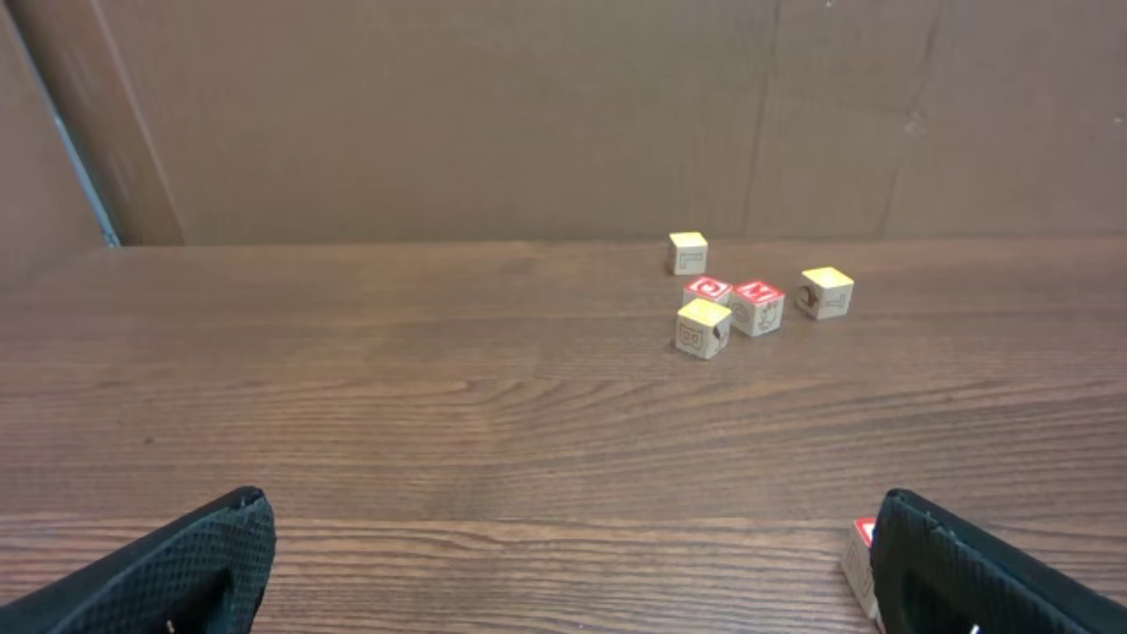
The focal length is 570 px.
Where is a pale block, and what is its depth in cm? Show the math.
Location: (758, 300)
Edges: (757, 280), (757, 335)
Size in pixels = 335 - 280 = 55 px
True size: about 4.3 cm
Depth = focal length * true size / size in pixels = 570 * 4.3 / 55 = 44.6 cm
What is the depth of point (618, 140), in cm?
57.1
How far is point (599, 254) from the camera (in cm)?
58.6
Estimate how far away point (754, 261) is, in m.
0.561
